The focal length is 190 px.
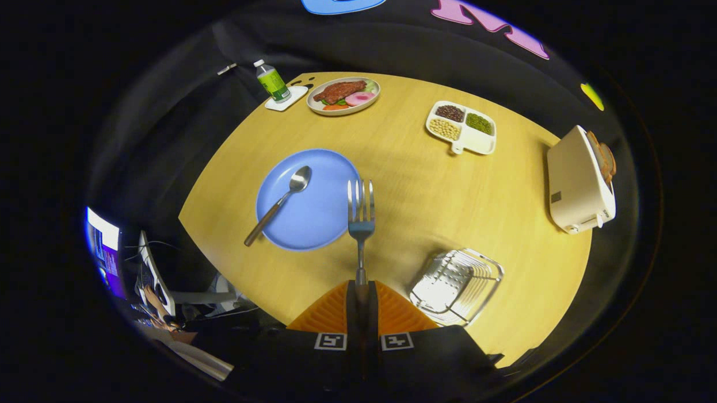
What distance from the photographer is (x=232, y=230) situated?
36.0 cm

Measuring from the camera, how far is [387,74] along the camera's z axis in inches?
21.20

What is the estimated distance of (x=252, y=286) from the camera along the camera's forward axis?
0.30 metres

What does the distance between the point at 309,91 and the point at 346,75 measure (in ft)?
0.53

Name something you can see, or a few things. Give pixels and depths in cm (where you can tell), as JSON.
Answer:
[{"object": "steel fork", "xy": [361, 223]}, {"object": "cream toaster", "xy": [578, 183]}, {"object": "steel spoon", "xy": [279, 203], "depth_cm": 32.9}, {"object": "round blue plate", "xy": [313, 211], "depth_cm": 33.1}, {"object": "wire cutlery holder", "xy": [456, 280]}]

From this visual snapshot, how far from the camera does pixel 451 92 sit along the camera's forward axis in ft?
1.42

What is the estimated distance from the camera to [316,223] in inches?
12.59

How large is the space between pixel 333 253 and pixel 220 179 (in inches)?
16.81

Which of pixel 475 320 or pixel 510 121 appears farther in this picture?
pixel 510 121

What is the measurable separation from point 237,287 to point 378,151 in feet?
1.48

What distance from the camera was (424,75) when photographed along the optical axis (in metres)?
0.48

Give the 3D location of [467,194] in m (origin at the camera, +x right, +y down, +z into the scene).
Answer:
(0.196, -0.017, 0.300)

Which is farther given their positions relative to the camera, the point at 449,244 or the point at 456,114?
the point at 456,114

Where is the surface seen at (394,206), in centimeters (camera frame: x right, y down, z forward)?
(6.1, 0.9, 31.5)

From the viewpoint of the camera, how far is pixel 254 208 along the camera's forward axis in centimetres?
36.9

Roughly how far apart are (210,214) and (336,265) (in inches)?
15.54

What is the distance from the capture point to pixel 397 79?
49.4 cm

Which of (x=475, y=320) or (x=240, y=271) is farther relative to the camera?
(x=240, y=271)
